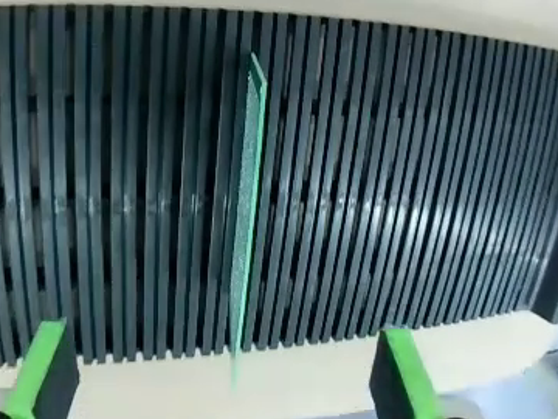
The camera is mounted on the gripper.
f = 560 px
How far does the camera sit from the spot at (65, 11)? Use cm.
20 centimeters
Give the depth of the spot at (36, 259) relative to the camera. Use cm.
24 centimeters
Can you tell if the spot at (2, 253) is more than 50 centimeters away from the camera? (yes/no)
No
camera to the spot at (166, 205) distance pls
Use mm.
250 millimeters
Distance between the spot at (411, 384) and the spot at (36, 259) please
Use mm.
189 millimeters
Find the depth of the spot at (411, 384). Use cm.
11 centimeters
